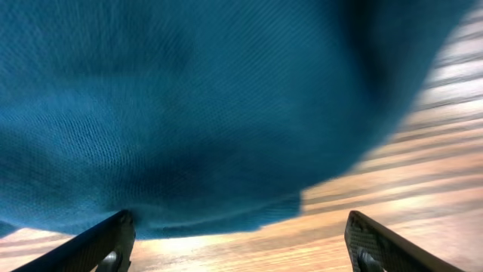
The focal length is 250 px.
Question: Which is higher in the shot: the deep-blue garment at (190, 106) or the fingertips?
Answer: the deep-blue garment at (190, 106)

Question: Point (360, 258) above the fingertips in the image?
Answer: no

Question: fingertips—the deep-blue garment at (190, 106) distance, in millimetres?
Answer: 49

